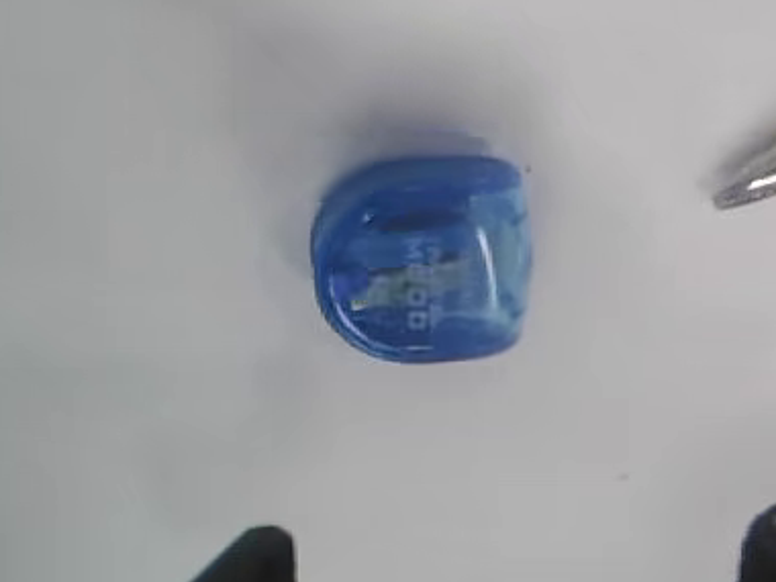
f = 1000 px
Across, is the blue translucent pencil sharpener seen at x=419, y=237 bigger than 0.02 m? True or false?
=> true
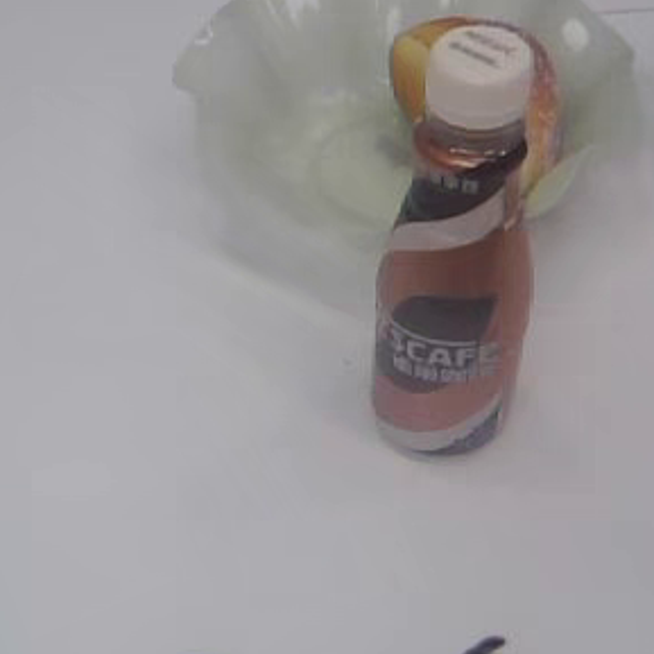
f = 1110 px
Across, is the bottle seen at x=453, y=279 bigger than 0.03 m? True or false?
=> true
